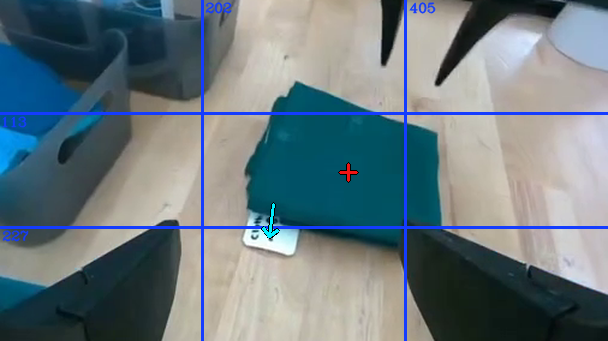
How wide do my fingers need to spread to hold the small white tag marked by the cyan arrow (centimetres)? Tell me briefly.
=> About 2.4 centimeters.
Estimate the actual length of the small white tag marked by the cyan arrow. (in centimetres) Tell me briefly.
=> Estimated 3.5 centimeters.
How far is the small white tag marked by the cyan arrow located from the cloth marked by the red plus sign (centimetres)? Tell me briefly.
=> About 7.4 centimeters apart.
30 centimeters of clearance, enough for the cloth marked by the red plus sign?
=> Yes
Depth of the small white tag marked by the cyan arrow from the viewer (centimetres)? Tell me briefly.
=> It's 26.0 centimeters away.
